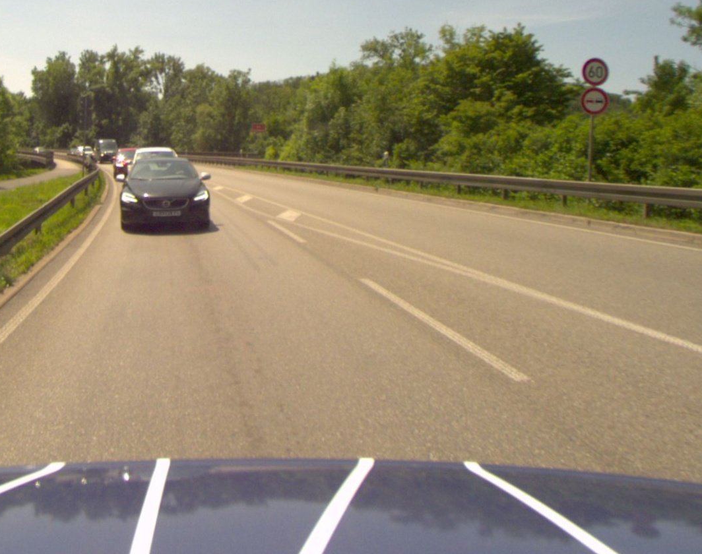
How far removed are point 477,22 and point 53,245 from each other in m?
29.2

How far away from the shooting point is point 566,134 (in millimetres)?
18722

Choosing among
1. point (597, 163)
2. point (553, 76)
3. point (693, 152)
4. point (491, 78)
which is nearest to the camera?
point (693, 152)

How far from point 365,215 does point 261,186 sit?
35.3ft

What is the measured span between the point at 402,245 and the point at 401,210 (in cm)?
542

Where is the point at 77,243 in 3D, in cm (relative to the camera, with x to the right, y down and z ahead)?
(-492, -49, 1017)

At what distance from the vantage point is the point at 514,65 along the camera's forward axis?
25514 mm

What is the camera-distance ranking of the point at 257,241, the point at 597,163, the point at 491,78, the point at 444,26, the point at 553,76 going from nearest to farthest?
the point at 257,241
the point at 597,163
the point at 491,78
the point at 553,76
the point at 444,26

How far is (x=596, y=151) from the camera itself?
17735 millimetres

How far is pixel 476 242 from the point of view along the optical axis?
1137 cm

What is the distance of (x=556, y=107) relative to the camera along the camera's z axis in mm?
26567

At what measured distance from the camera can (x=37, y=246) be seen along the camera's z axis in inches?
346

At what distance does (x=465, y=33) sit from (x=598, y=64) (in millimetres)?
20694

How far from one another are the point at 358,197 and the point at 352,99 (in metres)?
14.8

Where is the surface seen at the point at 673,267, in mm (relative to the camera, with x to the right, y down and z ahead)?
(3995, -260, 9752)

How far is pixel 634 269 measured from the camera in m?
9.37

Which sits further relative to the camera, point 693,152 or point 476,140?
point 476,140

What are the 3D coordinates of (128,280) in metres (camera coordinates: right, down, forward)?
(-2.86, 0.11, 7.49)

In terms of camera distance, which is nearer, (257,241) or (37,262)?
(37,262)

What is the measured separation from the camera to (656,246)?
11397 millimetres

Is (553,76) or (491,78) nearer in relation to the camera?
(491,78)

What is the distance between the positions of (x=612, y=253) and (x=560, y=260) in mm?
1177

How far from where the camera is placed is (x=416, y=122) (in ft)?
84.4
